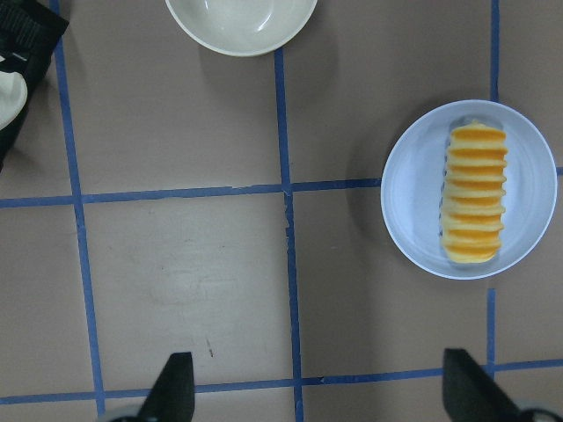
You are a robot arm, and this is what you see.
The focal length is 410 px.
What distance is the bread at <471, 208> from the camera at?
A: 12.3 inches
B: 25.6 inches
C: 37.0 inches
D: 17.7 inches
D
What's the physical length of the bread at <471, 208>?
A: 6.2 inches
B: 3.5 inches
A
